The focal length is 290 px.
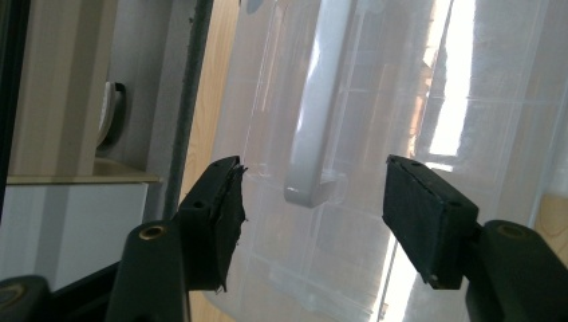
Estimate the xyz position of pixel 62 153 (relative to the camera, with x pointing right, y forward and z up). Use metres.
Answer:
(-0.895, 1.161, 0.026)

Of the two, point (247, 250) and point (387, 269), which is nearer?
point (387, 269)

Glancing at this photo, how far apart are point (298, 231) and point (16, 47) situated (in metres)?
0.919

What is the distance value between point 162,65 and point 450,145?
1.584 meters

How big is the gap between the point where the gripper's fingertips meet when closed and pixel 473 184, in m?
0.228

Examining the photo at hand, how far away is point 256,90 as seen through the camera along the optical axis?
420 millimetres

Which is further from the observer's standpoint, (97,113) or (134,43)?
(134,43)

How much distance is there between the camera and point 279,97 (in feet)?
1.303

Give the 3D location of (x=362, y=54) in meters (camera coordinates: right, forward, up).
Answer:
(0.090, 0.335, 0.122)

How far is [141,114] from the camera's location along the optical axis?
1639mm

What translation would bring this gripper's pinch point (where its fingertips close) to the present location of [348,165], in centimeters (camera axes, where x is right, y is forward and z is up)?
(6.5, 22.3, 0.1)

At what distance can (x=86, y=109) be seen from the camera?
3.949ft

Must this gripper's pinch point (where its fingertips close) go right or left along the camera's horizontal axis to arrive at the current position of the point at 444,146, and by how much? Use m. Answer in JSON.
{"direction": "right", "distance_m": 0.147}

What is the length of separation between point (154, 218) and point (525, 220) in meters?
1.527

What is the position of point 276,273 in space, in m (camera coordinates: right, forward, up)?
(-0.010, 0.384, -0.149)

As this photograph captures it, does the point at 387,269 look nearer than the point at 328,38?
No

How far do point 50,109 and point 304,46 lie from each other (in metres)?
1.177

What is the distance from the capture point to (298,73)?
38.2 cm

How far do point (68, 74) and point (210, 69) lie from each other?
3.275 feet

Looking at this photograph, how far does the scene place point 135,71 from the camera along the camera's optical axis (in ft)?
5.541

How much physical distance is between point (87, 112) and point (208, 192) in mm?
1397

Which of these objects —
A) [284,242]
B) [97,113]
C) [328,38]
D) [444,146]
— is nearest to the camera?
[328,38]

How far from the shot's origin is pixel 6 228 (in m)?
1.036

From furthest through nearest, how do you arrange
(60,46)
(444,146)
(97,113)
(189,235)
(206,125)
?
(97,113) → (60,46) → (206,125) → (444,146) → (189,235)

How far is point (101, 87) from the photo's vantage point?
4.044 ft

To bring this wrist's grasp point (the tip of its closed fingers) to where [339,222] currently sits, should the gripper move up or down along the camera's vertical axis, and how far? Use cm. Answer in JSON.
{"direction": "down", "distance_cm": 6.5}

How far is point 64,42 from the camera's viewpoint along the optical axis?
3.633 ft
